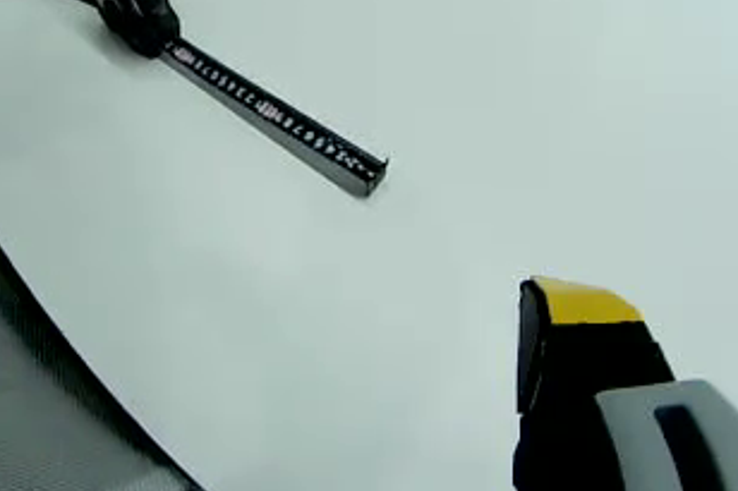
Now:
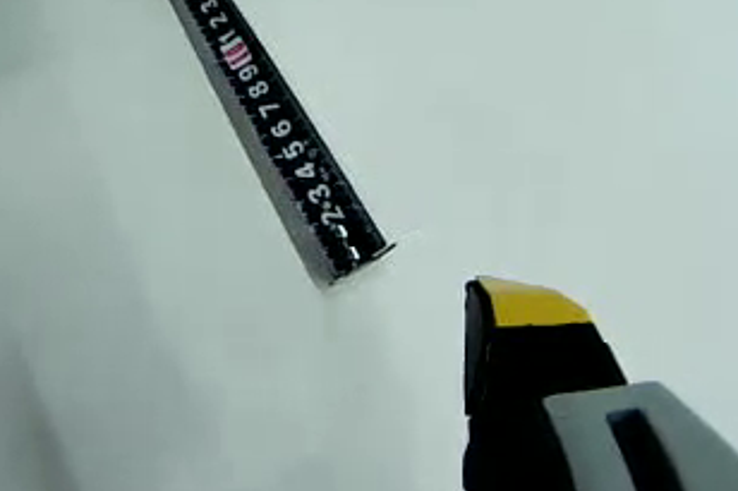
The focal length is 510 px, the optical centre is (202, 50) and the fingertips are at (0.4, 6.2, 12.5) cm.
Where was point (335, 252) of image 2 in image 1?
[362, 174]
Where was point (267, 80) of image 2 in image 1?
[290, 115]
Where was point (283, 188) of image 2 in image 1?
[322, 159]
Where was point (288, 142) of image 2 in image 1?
[316, 139]
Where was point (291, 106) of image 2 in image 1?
[308, 122]
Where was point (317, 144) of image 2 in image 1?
[329, 134]
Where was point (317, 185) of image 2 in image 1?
[338, 152]
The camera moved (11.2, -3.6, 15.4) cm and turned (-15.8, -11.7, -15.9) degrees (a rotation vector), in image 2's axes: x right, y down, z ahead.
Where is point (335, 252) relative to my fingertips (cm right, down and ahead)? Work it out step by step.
In image 1: (362, 174)
Lens distortion: large, but it mostly cancels out here
With the camera's turn undone = (362, 174) rotated by (15.8, 11.7, 15.9) degrees = (452, 92)
Parallax in y = 92 − 252 = -160 px
Pixels from centre = 92 − 50 = 42 px
Depth = (focal length × move down − pixels from centre × move ahead) / parallax = (510 × (-3.6) − 42 × 15.4) / (-160) = (-1836 − 646.8) / (-160) = -2482.8 / (-160) = 15.5 cm
Right of the camera ≈ 4.4 cm
Down from the camera ≈ 6.7 cm
Offset = (right, down, depth) − fingertips = (4.4, 6.7, 15.5) − (0.4, 6.2, 12.5) = (4.0, 0.5, 3.0) cm
Between the fingers? no
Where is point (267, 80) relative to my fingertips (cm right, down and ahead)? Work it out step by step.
In image 1: (290, 115)
Lens distortion: small
With the camera's turn undone = (290, 115) rotated by (15.8, 11.7, 15.9) degrees = (399, 12)
Parallax in x = 399 − 267 = 132 px
Pixels from centre = 399 − 202 = 197 px
Depth = (focal length × move right − pixels from centre × move ahead) / parallax = (510 × 11.2 − 197 × 15.4) / 132 = (5712 − 3033.8) / 132 = 2678.2 / 132 = 20.3 cm
Right of the camera = (x − centre x) × depth / focal length = (267 − 202) × 20.3 / 510 = 2.6 cm
Down from the camera = (y − centre y) × depth / focal length = (80 − 50) × 20.3 / 510 = 1.2 cm
Offset = (right, down, depth) − fingertips = (2.6, 1.2, 20.3) − (0.4, 6.2, 12.5) = (2.2, -5.0, 7.8) cm
Between the fingers? no
